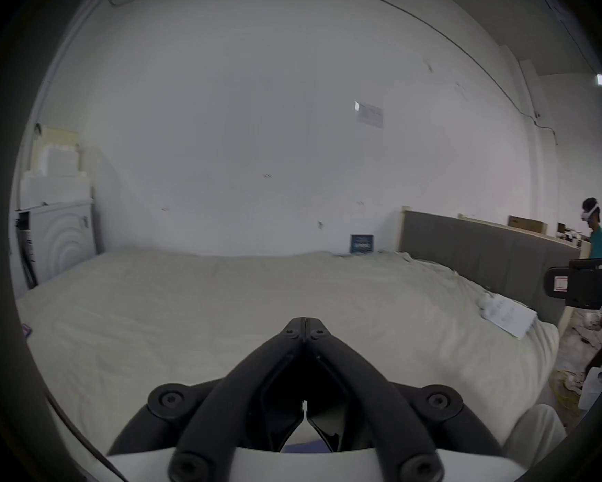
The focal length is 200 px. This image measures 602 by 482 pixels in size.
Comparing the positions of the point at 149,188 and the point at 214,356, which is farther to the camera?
the point at 149,188

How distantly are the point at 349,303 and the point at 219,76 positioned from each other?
1454mm

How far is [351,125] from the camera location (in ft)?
3.68

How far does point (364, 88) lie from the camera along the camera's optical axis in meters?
1.06

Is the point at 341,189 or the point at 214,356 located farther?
the point at 341,189

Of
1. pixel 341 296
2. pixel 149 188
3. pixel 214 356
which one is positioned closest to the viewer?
pixel 214 356

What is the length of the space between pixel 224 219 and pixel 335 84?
1.16 meters

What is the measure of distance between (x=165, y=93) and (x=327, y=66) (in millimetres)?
1111

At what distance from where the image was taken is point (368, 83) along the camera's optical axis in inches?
41.59

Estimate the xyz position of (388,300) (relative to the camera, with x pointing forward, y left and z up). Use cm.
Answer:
(63.5, -31.3, -21.5)

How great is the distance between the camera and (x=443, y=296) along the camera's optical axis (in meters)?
0.61

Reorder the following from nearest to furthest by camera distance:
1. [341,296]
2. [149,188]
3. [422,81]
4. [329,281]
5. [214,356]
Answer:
[214,356] → [341,296] → [329,281] → [149,188] → [422,81]

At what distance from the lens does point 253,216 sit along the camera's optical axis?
44.77 inches

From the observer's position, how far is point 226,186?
106.6cm

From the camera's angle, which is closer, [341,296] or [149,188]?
[341,296]

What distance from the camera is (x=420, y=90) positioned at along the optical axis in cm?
113.1

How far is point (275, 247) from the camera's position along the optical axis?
1.20 metres

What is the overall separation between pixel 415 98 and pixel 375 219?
1126mm

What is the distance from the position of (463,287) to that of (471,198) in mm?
1523

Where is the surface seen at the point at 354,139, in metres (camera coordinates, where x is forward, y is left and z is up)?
(1.148, -0.356, 0.672)

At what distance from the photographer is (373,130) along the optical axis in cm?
115.4

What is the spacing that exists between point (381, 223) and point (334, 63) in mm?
1228

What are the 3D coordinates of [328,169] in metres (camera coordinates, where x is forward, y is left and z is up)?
(1.163, -0.170, 0.448)
